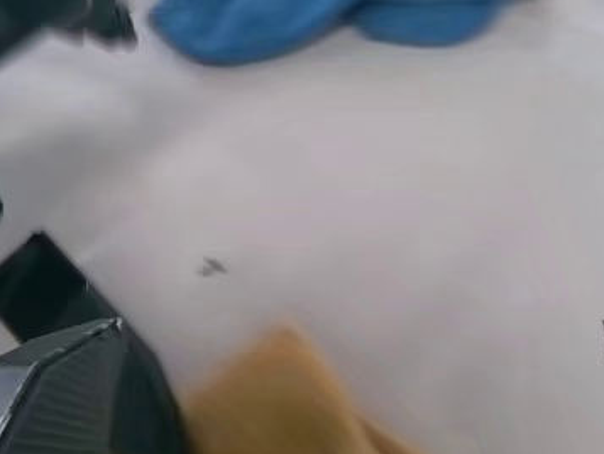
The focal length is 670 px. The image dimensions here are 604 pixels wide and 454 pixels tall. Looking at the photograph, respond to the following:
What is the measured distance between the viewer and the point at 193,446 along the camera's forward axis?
162mm

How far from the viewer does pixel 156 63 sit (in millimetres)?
285

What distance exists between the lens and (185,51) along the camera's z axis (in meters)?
0.288

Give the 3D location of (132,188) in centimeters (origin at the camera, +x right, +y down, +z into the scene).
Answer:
(-6.0, -1.3, 23.7)

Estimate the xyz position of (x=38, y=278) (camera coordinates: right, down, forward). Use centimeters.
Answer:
(-6.8, 1.3, 17.1)

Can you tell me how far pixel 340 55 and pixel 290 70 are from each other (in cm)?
2.6

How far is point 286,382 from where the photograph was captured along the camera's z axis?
168 mm

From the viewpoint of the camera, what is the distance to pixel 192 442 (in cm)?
16.2

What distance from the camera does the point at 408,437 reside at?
17.5cm

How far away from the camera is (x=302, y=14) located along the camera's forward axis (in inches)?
11.37

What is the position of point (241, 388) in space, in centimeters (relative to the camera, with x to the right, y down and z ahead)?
(-1.6, 4.2, 17.0)

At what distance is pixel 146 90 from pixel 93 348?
7.87 inches

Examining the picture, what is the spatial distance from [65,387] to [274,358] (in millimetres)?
98

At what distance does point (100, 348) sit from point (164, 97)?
0.194m

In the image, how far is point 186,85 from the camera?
277 mm

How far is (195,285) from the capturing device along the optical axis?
0.693 feet

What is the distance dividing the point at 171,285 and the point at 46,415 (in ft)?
0.458
